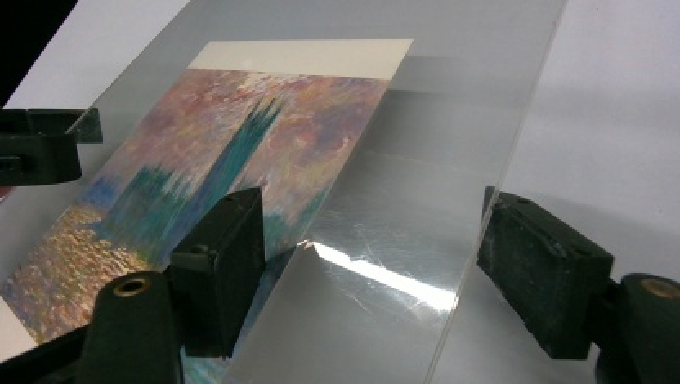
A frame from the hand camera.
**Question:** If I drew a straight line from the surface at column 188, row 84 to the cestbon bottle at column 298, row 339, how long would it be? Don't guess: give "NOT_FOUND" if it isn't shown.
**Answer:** NOT_FOUND

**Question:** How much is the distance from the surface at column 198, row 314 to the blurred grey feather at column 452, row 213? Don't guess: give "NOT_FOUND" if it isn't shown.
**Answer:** NOT_FOUND

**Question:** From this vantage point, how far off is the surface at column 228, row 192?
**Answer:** Estimated at 13.0 cm.

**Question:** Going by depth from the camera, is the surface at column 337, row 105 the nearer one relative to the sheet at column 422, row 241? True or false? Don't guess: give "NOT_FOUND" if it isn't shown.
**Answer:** False

